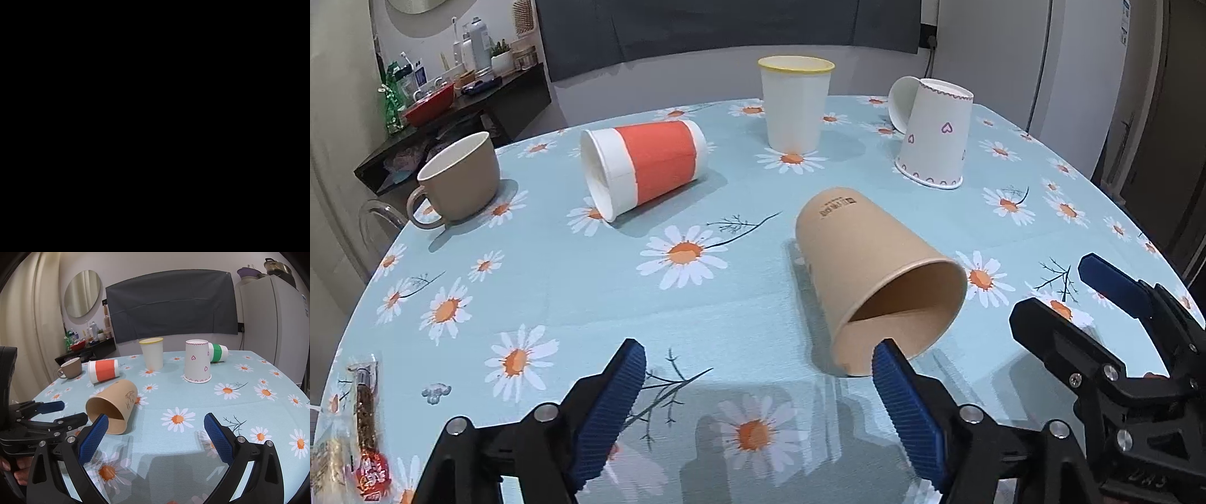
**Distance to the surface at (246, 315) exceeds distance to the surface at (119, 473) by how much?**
About 55.1 cm

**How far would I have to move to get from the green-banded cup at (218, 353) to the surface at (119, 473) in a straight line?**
About 38.1 cm

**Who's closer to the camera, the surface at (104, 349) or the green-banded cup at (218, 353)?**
The green-banded cup at (218, 353)

